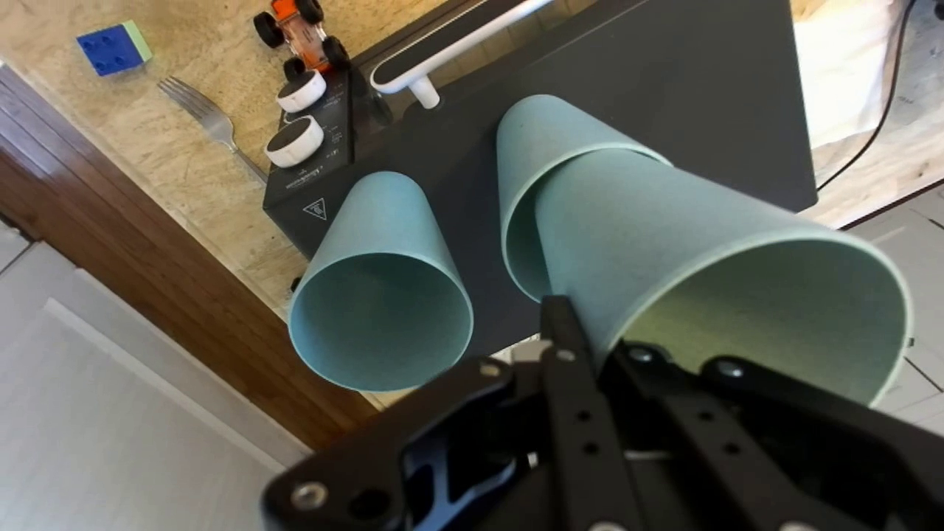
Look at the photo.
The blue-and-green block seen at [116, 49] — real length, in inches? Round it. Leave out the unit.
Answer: 2
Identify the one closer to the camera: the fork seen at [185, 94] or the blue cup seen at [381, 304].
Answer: blue cup
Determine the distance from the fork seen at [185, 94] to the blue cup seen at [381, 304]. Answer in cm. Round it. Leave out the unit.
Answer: 32
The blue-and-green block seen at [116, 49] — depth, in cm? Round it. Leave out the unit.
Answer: 44
